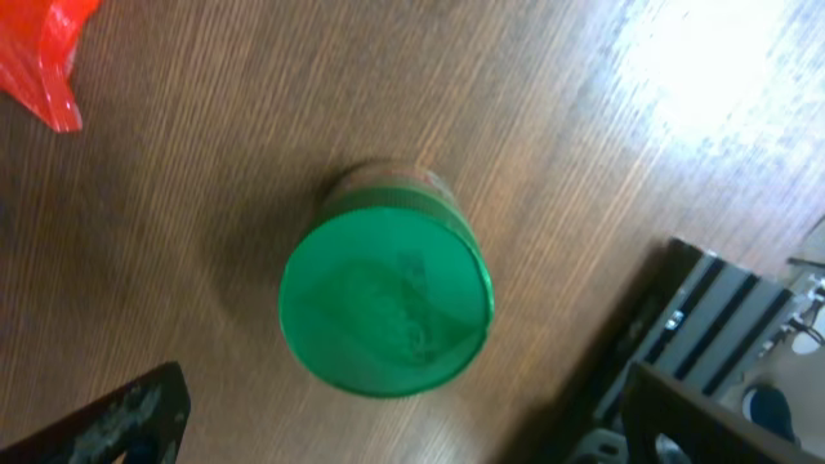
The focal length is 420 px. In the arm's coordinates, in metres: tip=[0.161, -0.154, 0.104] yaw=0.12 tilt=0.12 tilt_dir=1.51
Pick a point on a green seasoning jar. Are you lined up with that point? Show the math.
Green seasoning jar: at (384, 300)
Going straight down, the gripper lands at: (406, 312)
Gap right in the image ≈ -0.006 m
Gap up in the image ≈ 0.005 m
Image right, in the arm's axes = (cos(yaw), sin(yaw)) = (cos(0.12), sin(0.12)) = (0.993, 0.120)
Image up, in the arm's axes = (-sin(yaw), cos(yaw)) = (-0.120, 0.993)
Move = gap right · image right + gap up · image up = -0.006 · (0.993, 0.120) + 0.005 · (-0.120, 0.993) = (-0.007, 0.004) m
Goal = tip + move = (0.161, -0.154) + (-0.007, 0.004) = (0.154, -0.150) m
Distance to move = √((-0.007)² + 0.004²) = 0.008 m
Lined up (within 0.02 m)? 0.008 < 0.02, so yes
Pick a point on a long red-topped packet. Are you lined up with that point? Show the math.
Long red-topped packet: at (41, 23)
Going straight down, the gripper lands at: (406, 312)
Gap right in the image ≈ -0.135 m
Gap up in the image ≈ 0.089 m
Image right, in the arm's axes = (cos(yaw), sin(yaw)) = (cos(0.12), sin(0.12)) = (0.993, 0.120)
Image up, in the arm's axes = (-sin(yaw), cos(yaw)) = (-0.120, 0.993)
Move = gap right · image right + gap up · image up = -0.135 · (0.993, 0.120) + 0.089 · (-0.120, 0.993) = (-0.145, 0.072) m
Goal = tip + move = (0.161, -0.154) + (-0.145, 0.072) = (0.016, -0.082) m
Distance to move = √((-0.145)² + 0.072²) = 0.162 m
Lined up (within 0.02 m)? 0.162 ≥ 0.02, so no
